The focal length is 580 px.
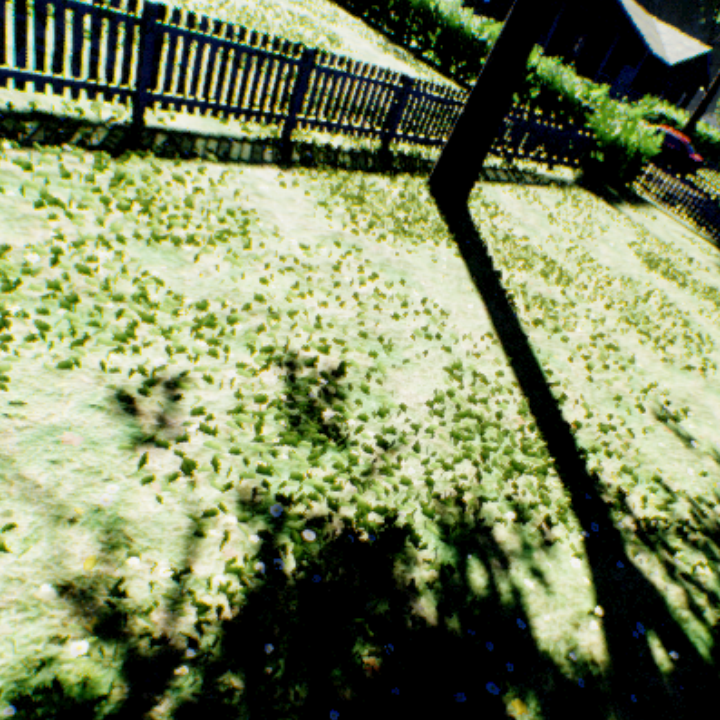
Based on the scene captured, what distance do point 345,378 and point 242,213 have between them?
296 cm

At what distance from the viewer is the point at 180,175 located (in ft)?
25.3

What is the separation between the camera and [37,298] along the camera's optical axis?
4.96 m

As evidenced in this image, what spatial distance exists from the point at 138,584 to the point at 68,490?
0.77m

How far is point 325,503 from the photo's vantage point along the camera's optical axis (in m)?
4.20

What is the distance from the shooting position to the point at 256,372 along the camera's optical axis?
5080 mm

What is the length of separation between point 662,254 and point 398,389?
1251 cm

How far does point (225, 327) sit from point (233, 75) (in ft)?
16.9

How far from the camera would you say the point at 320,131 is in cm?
1074

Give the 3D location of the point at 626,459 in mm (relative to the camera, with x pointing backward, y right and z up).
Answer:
(-6170, 3025, -1130)

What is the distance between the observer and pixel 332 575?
371 cm

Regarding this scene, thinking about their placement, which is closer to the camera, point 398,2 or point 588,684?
point 588,684

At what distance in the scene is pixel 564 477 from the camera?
542 centimetres

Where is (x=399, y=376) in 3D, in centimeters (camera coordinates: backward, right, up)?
(-589, 43, -19)

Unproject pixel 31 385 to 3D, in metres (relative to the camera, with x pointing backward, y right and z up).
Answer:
(-4.21, -2.17, -0.21)

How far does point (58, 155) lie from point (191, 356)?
3.43 m

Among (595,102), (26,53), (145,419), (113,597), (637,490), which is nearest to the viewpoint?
(113,597)

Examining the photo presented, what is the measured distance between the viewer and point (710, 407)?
8.24m

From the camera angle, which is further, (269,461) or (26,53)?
(26,53)

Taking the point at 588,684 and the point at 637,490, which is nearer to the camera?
the point at 588,684

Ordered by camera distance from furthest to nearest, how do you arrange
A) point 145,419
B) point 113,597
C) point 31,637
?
point 145,419 > point 113,597 > point 31,637

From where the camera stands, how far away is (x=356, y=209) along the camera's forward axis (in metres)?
8.87

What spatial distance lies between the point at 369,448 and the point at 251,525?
1.28 m
